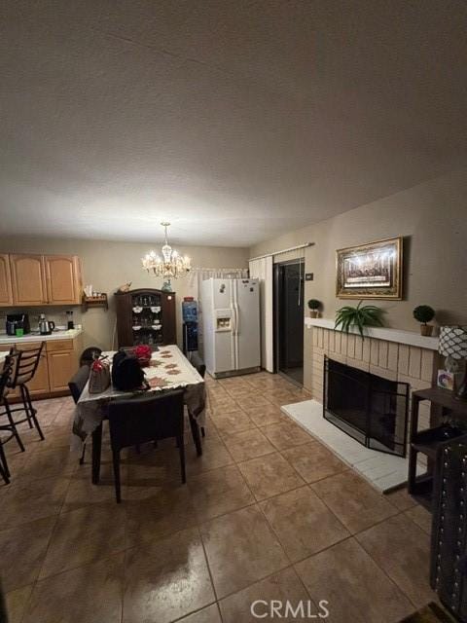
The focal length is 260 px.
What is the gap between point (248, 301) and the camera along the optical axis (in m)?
4.54

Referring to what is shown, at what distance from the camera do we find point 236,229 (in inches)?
144

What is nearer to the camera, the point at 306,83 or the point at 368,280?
the point at 306,83

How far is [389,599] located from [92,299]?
4.60 meters

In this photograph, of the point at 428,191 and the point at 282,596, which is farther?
the point at 428,191

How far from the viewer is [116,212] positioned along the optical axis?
2775mm

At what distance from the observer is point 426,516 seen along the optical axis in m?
1.73

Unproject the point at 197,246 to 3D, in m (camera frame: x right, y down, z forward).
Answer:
(-0.71, -1.25, 4.95)

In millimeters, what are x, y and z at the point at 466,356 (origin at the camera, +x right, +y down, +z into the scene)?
(1570, 305, 1722)

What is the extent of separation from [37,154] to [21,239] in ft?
10.1

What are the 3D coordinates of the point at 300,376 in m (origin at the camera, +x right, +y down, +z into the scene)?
(1.12, 1.09, 4.31)

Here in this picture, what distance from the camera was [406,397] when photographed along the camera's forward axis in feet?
7.51

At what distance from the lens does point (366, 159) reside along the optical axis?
1755mm

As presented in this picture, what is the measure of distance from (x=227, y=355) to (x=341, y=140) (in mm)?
3528

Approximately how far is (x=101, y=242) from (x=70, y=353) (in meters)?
1.89

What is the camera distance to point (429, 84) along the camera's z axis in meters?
1.12

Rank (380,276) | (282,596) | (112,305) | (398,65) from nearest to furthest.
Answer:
(398,65) → (282,596) → (380,276) → (112,305)

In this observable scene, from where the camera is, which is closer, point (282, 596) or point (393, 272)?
point (282, 596)

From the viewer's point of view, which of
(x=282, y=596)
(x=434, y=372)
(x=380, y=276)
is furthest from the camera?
(x=380, y=276)

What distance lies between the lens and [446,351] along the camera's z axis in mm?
1807

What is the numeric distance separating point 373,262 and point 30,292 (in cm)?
460

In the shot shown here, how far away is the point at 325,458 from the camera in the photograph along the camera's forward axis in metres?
2.37

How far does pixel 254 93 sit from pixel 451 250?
6.16ft
